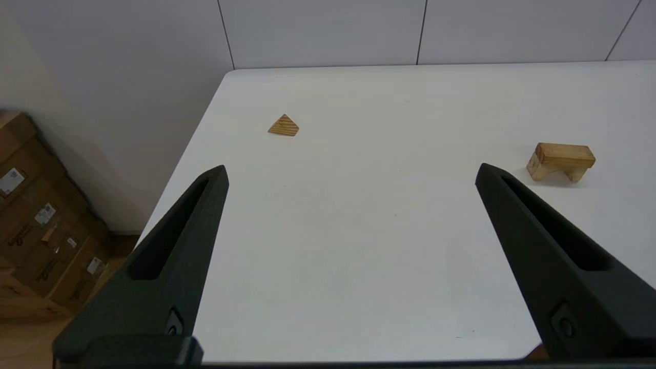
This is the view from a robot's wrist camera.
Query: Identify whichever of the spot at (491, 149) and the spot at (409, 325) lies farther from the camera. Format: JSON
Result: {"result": "spot at (491, 149)"}
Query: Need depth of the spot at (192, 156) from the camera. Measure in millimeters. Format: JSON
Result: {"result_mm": 513}
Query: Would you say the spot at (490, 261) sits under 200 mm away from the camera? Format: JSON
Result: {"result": false}
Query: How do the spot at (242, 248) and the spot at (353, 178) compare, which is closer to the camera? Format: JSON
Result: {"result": "spot at (242, 248)"}
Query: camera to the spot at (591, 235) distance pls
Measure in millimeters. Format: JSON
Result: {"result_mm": 386}
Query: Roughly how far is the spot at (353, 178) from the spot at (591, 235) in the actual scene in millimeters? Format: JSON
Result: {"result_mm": 296}
